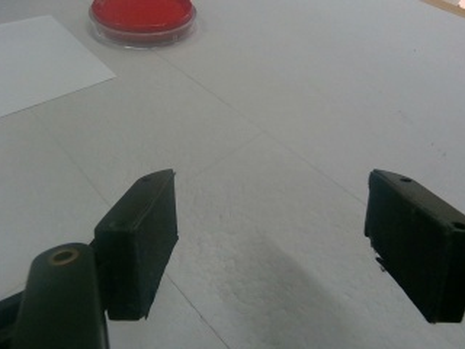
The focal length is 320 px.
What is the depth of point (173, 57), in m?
0.226
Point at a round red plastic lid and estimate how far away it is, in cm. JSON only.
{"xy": [134, 16], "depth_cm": 23.3}
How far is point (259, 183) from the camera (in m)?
0.159
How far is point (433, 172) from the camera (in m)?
0.176
